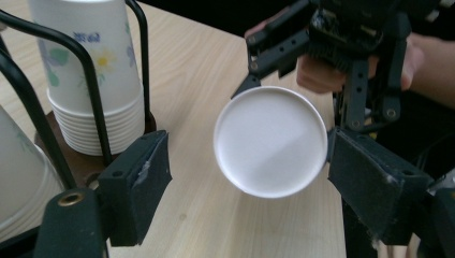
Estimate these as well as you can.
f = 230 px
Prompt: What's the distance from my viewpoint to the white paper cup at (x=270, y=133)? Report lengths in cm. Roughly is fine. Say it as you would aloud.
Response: Eleven centimetres

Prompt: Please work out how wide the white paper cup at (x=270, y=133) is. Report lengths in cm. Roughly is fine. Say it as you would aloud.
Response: Five centimetres

